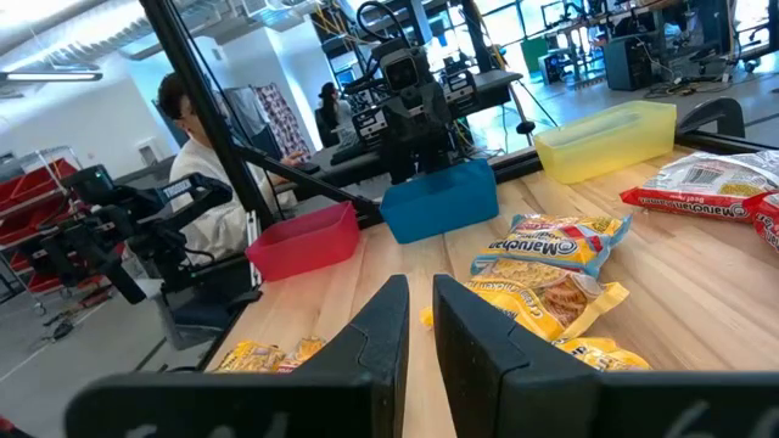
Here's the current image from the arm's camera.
Drag the yellow packet at (553, 298) horizontally toward the nearest side edge of the frame. Which of its sides is at the back, left or right? Left.
Suppose two copies of the yellow packet at (553, 298) slid sideways at the same speed in opposite directions. Which way, left or right, is the one that exits the photo first going? Right.
